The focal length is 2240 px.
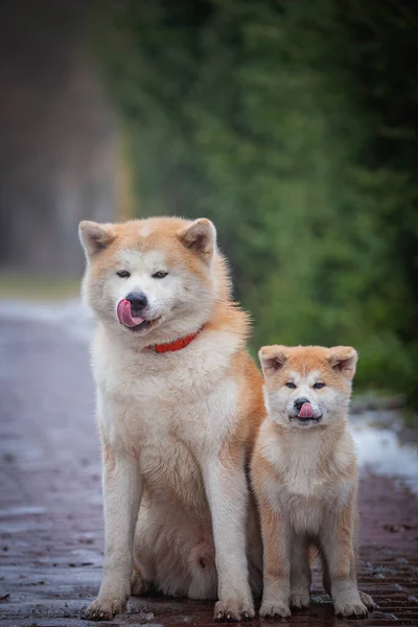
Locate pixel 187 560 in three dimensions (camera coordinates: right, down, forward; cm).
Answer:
(-10, 110, 1002)

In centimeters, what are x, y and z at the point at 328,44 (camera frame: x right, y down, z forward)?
(112, -252, 2102)

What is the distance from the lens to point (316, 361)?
30.5ft

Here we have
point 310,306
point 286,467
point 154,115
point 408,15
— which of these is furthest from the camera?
point 154,115

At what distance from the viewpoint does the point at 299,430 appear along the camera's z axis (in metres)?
9.15

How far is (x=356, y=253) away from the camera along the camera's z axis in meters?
22.7

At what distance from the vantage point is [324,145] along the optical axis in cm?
2292

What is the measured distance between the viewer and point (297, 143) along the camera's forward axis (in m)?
24.5

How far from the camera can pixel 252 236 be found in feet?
94.0

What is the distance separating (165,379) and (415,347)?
12.0 metres

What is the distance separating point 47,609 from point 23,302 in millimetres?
49498

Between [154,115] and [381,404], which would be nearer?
[381,404]

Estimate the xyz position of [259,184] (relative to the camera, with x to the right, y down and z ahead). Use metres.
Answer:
(0.63, -1.61, 28.05)

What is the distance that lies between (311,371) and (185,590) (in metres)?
1.52

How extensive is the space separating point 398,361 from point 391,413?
708mm

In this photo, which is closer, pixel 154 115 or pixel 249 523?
pixel 249 523

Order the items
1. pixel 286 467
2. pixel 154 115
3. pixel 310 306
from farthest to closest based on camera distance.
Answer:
pixel 154 115 > pixel 310 306 > pixel 286 467

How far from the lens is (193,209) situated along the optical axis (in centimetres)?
3716

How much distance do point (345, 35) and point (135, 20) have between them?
15511 mm

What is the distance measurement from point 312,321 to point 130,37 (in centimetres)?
1441

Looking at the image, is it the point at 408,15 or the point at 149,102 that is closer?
the point at 408,15

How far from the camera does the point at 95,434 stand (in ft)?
68.3

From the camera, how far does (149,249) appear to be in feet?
30.9
